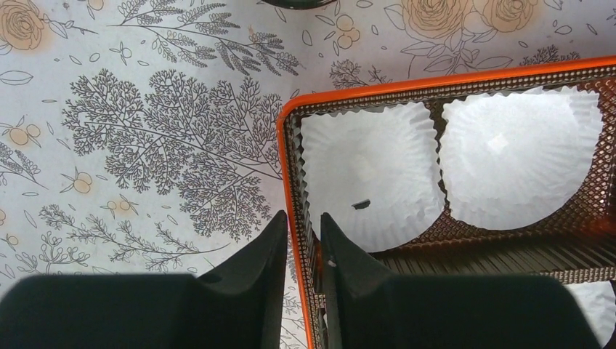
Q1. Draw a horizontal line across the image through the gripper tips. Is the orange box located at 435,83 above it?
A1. Yes.

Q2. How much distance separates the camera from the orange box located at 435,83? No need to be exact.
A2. Looks like 14 cm.

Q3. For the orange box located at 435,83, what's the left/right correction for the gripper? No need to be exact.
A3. Something like 6 cm right.

